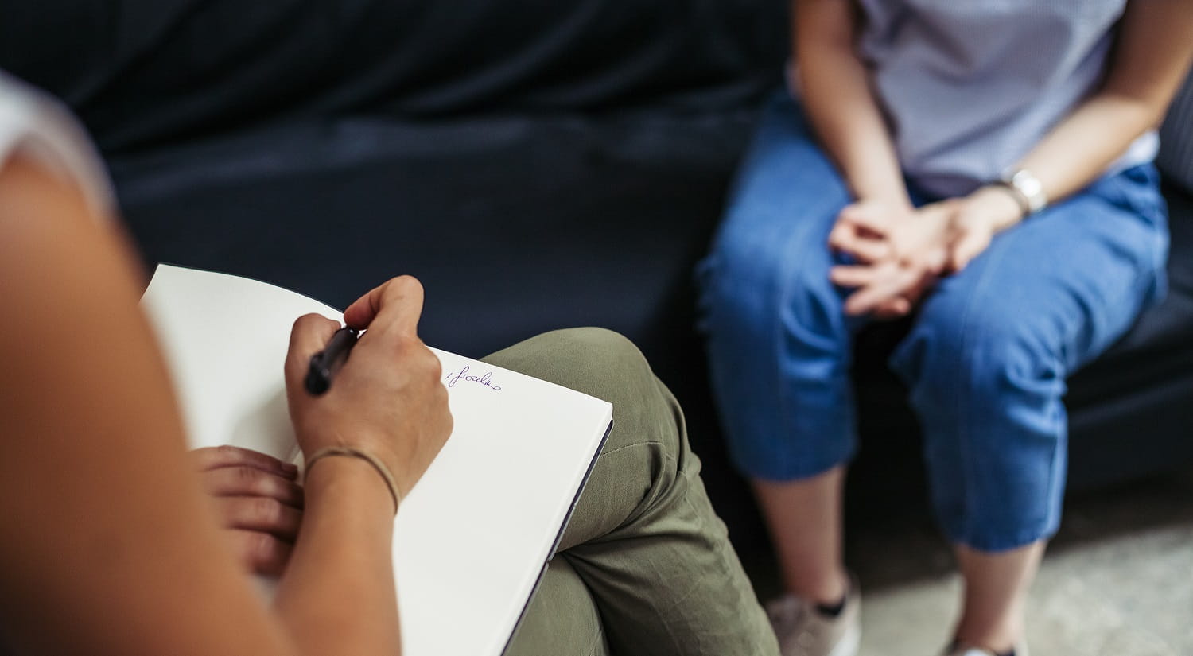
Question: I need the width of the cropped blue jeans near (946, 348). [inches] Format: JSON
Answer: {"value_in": 14.4}

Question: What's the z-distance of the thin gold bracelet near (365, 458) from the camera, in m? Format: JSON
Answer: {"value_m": 0.862}

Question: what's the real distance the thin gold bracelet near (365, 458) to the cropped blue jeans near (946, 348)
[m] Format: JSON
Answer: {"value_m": 0.610}

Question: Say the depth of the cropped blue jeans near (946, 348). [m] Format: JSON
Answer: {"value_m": 1.267}

